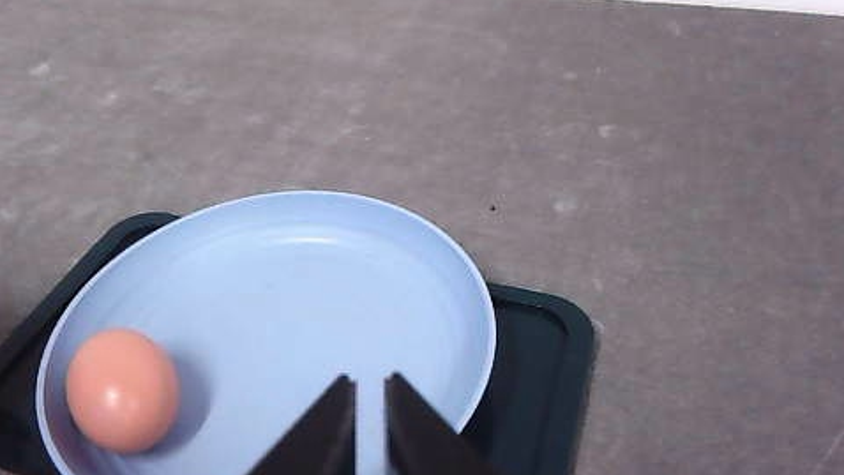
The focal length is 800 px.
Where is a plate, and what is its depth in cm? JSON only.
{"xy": [271, 295], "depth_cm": 40.1}
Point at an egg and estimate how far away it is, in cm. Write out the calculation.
Pixel: (122, 380)
Edge pixels: (122, 329), (122, 452)
Span in pixels = 452 - 329 = 123 px
True span: about 5.0 cm
Depth = focal length * true span / span in pixels = 800 * 5.0 / 123 = 32.5 cm
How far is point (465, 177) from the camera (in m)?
0.487
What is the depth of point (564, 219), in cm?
45.1
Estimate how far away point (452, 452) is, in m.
0.095
